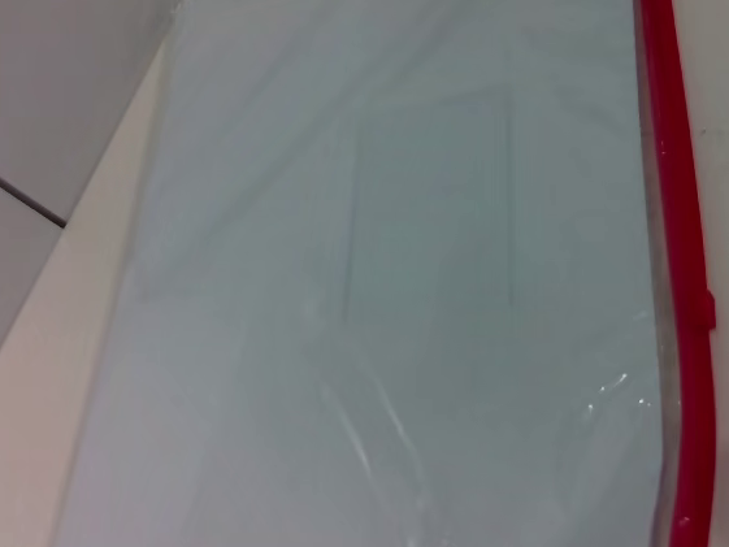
From the camera's point of view, which is nearer: the spot at pixel x=319, y=456 or the spot at pixel x=238, y=276?
Answer: the spot at pixel x=319, y=456
Guess how far the spot at pixel x=203, y=177 is from the lens. (in centimetres)
Answer: approx. 34.8 cm
If I'm looking through this camera, how far away is the spot at pixel x=581, y=151, in centimetres?
Answer: approx. 26.8 cm
In this picture, how far from the camera is the spot at pixel x=100, y=286, in centimetres?
Answer: approx. 34.7 cm
Who's farther from the camera here, the spot at pixel x=421, y=163 or the spot at pixel x=151, y=86?
Answer: the spot at pixel x=151, y=86
